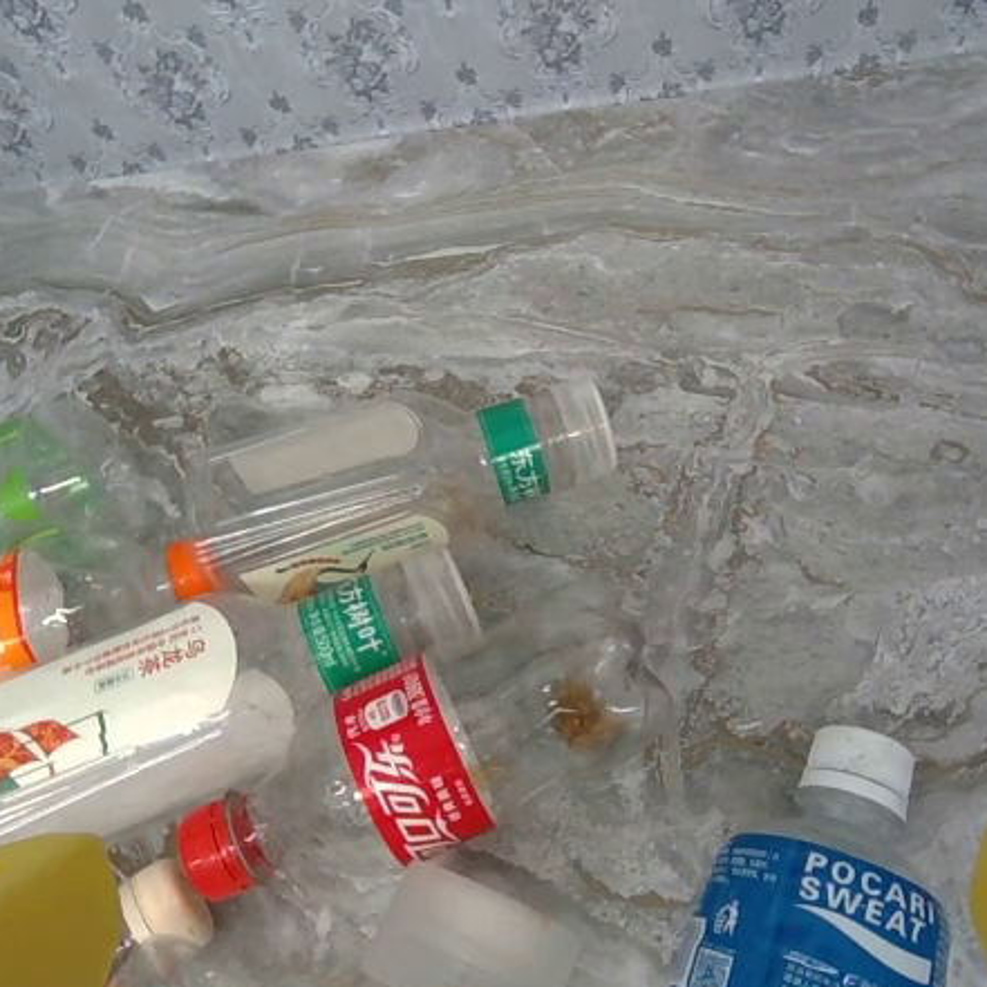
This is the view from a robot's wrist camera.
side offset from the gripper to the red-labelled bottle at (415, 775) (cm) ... left 3.6
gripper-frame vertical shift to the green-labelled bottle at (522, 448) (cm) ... down 3.8
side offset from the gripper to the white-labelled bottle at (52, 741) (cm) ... left 15.1
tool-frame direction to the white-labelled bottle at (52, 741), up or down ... down
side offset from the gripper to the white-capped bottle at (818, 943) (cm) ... right 7.0
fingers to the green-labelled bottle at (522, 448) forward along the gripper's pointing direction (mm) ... 241
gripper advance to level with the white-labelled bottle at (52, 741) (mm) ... 149
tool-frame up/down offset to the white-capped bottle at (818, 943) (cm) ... down 11.2
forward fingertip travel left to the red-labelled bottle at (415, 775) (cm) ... 13.3
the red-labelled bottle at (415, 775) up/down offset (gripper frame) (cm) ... down 10.1
